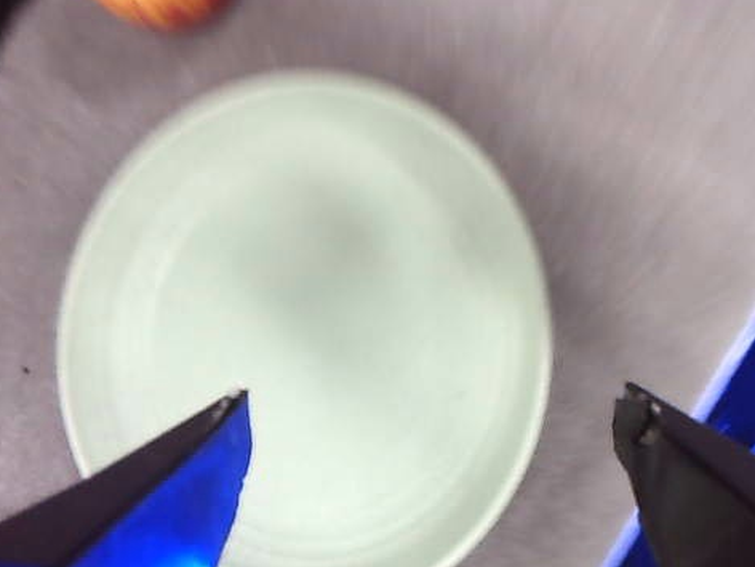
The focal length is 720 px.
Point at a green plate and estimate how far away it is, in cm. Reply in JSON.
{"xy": [307, 245], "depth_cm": 29.9}
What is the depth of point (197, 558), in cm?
7.8
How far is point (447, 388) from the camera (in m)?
0.273
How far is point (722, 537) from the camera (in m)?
0.077
